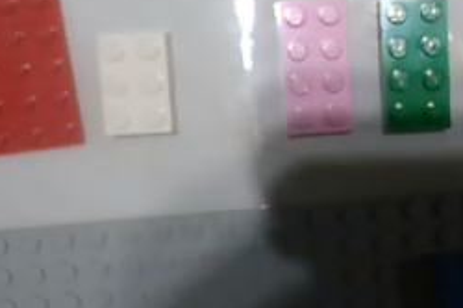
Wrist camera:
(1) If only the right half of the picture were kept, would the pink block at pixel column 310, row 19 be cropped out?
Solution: no
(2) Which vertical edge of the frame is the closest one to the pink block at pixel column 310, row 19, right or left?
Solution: right
